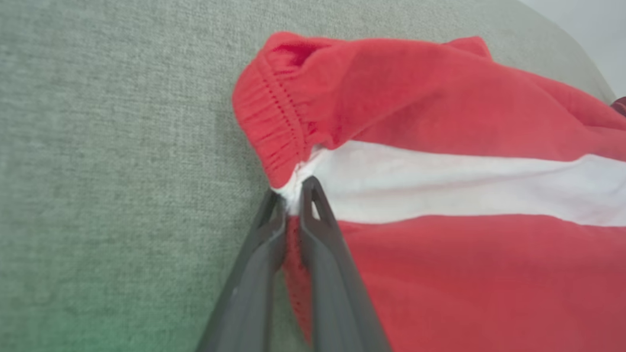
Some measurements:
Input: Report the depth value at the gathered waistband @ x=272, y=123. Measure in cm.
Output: about 8.9 cm
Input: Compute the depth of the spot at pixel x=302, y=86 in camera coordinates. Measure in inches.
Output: about 3.5 in
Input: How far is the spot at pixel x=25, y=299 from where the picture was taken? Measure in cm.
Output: about 6.5 cm
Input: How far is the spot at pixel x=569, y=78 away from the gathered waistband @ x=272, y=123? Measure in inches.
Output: about 15.3 in
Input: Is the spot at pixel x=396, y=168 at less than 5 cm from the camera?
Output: no
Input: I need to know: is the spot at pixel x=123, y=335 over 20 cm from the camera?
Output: no
